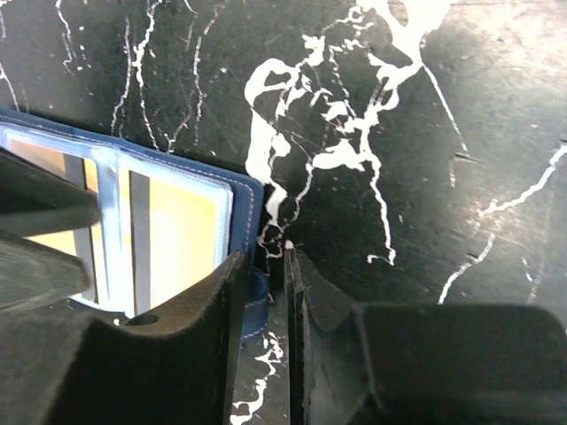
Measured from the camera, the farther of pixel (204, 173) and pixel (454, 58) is pixel (204, 173).
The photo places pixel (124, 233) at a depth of 167 millimeters.
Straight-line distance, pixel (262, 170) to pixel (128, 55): 75 millimeters.
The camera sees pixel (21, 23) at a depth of 157 millimeters.
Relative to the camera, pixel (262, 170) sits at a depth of 143 millimeters.
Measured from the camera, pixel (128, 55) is 145 millimeters away.
